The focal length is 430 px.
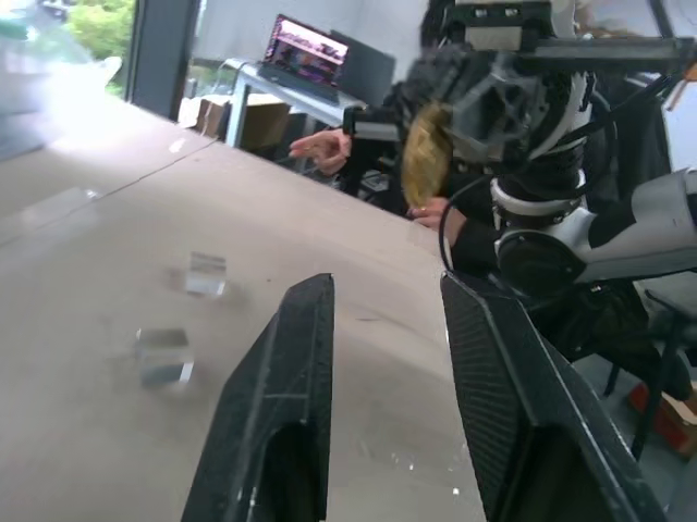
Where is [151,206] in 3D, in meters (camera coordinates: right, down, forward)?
(-0.198, -0.056, 0.425)

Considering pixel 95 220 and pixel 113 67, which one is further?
pixel 113 67

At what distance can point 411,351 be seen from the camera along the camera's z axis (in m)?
0.38

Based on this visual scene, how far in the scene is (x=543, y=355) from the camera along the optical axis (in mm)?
66

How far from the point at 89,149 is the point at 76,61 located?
3.81 inches

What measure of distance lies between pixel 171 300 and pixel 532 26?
289 millimetres

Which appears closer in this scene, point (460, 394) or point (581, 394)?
point (581, 394)

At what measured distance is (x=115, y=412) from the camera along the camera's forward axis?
0.773 ft

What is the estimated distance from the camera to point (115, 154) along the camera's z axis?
0.48 meters

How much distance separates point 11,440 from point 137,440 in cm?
5.6

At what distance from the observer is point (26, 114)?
384 mm

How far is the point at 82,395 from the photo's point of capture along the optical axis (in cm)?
23.7

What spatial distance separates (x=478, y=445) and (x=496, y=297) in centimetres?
2.6

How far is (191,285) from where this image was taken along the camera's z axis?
0.34m

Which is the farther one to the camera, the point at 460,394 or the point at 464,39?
the point at 464,39

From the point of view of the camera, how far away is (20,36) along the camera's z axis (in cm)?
34.7

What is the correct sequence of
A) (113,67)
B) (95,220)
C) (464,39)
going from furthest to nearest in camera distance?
(113,67) > (95,220) > (464,39)

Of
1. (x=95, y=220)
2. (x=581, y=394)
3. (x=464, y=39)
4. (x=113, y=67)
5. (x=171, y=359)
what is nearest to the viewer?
(x=581, y=394)

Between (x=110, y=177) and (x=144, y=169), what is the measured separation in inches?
1.86

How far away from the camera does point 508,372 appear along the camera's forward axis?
6.3 cm

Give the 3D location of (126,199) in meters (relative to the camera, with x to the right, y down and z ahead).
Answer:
(-0.220, -0.061, 0.419)

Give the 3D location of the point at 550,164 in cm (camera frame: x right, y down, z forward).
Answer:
(13.8, -6.7, 29.5)

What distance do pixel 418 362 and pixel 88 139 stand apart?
44.6 centimetres
